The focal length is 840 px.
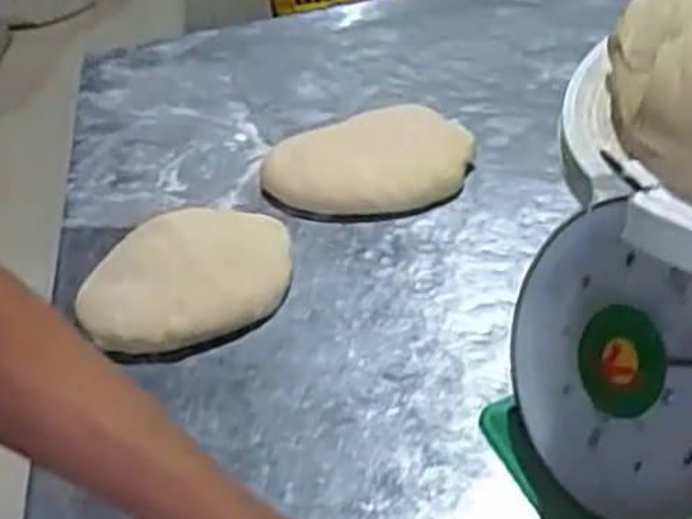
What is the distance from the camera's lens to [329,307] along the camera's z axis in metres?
0.725

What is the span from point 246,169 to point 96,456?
0.481m

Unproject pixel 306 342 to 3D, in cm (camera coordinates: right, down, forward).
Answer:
(-3.2, 7.0, 70.1)

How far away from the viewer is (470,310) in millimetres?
705

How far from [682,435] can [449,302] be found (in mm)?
268

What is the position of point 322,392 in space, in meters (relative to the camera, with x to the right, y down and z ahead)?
(-0.018, 0.106, 0.671)

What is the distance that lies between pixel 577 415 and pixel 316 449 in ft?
0.668

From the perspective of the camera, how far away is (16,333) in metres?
0.412

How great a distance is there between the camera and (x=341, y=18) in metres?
1.041

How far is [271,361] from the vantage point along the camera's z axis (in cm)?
69.4

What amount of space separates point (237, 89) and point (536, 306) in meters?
0.494

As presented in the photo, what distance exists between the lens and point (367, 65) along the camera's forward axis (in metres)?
0.965

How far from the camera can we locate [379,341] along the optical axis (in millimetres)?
694

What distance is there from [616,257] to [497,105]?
0.391 metres

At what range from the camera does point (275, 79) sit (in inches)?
37.60

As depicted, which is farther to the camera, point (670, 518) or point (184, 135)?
point (184, 135)

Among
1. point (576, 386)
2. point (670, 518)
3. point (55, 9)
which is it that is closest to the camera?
point (670, 518)

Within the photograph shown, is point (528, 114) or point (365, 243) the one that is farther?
point (528, 114)

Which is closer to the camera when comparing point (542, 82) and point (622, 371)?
point (622, 371)

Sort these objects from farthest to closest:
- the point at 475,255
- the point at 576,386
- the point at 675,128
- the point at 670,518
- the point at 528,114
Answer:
the point at 528,114, the point at 475,255, the point at 576,386, the point at 670,518, the point at 675,128

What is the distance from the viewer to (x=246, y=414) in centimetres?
66.8

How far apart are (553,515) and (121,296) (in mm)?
397

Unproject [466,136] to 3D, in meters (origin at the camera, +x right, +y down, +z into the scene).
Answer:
(0.119, -0.120, 0.817)
